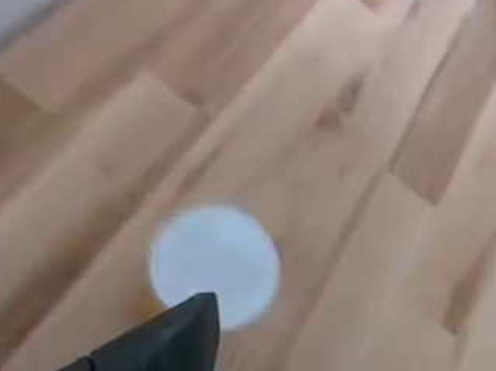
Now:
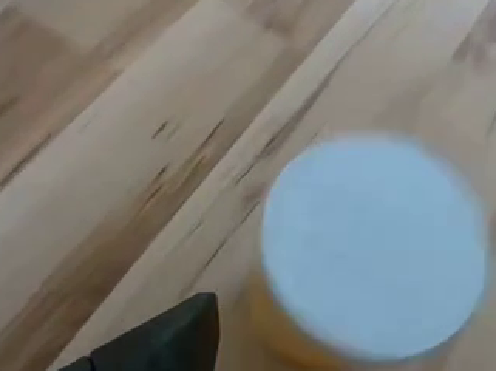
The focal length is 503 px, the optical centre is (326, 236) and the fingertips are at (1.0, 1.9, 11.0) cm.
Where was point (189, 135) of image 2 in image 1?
[128, 173]
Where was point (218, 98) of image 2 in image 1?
[150, 148]
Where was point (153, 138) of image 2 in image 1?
[102, 175]
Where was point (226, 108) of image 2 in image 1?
[155, 155]
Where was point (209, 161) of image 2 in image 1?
[143, 191]
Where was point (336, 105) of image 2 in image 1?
[233, 156]
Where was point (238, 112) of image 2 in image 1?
[164, 158]
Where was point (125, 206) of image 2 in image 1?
[81, 221]
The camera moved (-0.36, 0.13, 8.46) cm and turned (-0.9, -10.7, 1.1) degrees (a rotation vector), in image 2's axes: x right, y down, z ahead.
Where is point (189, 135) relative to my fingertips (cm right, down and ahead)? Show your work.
Same point in image 1: (128, 173)
Lens distortion: small
Corrected for the turn = (128, 173) rotated by (0.9, 10.7, -1.1) degrees = (229, 171)
Disparity in x = 229 - 189 = 40 px
Pixels from centre = 229 - 326 = -97 px
Depth = (focal length * move right - pixels from centre * move ahead) / disparity = (503 * (-0.36) - (-97) * 8.46) / 40 = (-181.08 - (-820.62)) / 40 = 639.54 / 40 = 16.0 cm
Right of the camera = (x - centre x) * depth / focal length = (189 - 326) * 16.0 / 503 = -4.4 cm
Down from the camera = (y - centre y) * depth / focal length = (135 - 236) * 16.0 / 503 = -3.2 cm
From the fingertips = (right, down, depth) - fingertips = (-4.4, -3.2, 16.0) - (1.0, 1.9, 11.0) = (-5.4, -5.1, 5.0) cm
Between the fingers? no
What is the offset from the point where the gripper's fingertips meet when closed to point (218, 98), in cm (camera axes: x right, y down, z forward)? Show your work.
Same point in image 1: (150, 148)
Lens distortion: small
Corrected for the turn = (150, 148) rotated by (0.9, 10.7, -1.1) degrees = (248, 146)
Disparity in y = 146 - 98 = 48 px
Pixels from centre = 146 - 236 = -90 px
Depth = (focal length * move down - pixels from centre * move ahead) / disparity = (503 * 0.13 - (-90) * 8.46) / 48 = (65.39 - (-761.4)) / 48 = 826.79 / 48 = 17.2 cm
Right of the camera = (x - centre x) * depth / focal length = (218 - 326) * 17.2 / 503 = -3.7 cm
Down from the camera = (y - centre y) * depth / focal length = (98 - 236) * 17.2 / 503 = -4.7 cm
From the fingertips = (right, down, depth) - fingertips = (-3.7, -4.7, 17.2) - (1.0, 1.9, 11.0) = (-4.7, -6.6, 6.2) cm
Between the fingers? no
